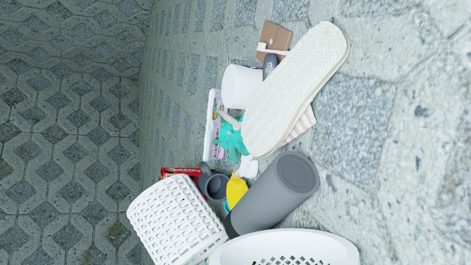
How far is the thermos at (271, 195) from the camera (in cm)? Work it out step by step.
Edges: (230, 238), (309, 159)
Real size parallel to the image plane ≈ 20.7 cm
Size in pixels = √((309 - 230)² + (238 - 159)²) = 112 px
Focal length ≈ 340 px
Distance = focal length × real size / size in pixels = 340 × 20.7 / 112 = 62.8 cm
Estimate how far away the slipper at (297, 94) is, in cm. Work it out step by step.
Edges: (338, 27), (246, 148)
Real size parallel to the image plane ≈ 25.8 cm
Size in pixels = √((338 - 246)² + (148 - 27)²) = 152 px
Distance = focal length × real size / size in pixels = 340 × 25.8 / 152 = 57.7 cm
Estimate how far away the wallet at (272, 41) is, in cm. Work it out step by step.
Edges: (272, 22), (261, 62)
Real size parallel to the image plane ≈ 8.6 cm
Size in pixels = √((272 - 261)² + (62 - 22)²) = 41 px
Distance = focal length × real size / size in pixels = 340 × 8.6 / 41 = 71.3 cm
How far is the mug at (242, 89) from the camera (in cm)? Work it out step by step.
Edges: (241, 65), (241, 109)
Real size parallel to the image plane ≈ 9.5 cm
Size in pixels = 109 - 65 = 44 px
Distance = focal length × real size / size in pixels = 340 × 9.5 / 44 = 73.4 cm
